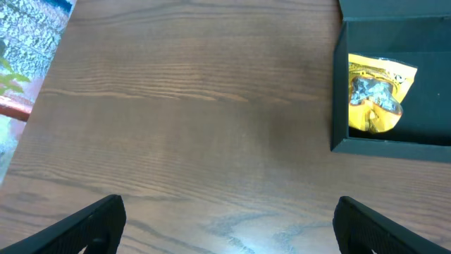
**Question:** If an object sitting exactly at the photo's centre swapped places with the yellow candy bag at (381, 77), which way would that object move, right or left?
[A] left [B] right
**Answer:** B

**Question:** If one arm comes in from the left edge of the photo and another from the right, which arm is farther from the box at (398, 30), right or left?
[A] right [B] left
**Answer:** B

